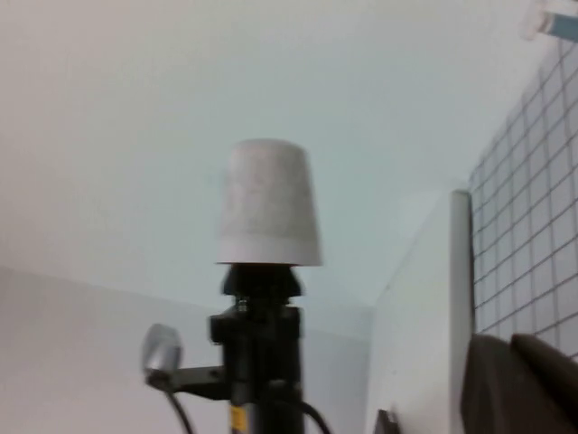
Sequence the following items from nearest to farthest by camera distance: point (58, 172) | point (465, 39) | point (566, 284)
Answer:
point (566, 284) → point (465, 39) → point (58, 172)

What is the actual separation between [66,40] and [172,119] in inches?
7.05

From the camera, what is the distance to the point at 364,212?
969 millimetres

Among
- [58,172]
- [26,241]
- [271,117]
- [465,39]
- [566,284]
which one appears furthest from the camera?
[26,241]

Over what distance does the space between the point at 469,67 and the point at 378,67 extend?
0.348ft

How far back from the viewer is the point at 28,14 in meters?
0.699

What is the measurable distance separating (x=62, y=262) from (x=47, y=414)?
378mm

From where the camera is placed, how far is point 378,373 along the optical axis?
3.970 feet

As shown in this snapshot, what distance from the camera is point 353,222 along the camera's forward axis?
1.006 meters

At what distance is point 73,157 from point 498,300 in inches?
29.00

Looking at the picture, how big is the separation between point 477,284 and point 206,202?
51.9cm

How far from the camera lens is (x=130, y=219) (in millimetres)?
1142

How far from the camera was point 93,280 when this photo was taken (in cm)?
148.1

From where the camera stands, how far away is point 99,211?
1.132 meters

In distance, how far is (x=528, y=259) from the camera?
0.594m

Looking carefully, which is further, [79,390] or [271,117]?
[79,390]

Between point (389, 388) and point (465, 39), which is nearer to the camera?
point (465, 39)

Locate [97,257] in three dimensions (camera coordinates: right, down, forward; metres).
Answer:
(-0.449, 0.081, 1.339)

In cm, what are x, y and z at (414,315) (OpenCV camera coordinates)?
(23.5, 16.2, 97.3)

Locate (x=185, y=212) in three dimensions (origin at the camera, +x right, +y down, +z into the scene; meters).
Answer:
(-0.190, -0.022, 1.079)

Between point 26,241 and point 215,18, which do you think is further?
point 26,241

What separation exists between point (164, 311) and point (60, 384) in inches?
12.32

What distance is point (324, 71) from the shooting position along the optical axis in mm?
695
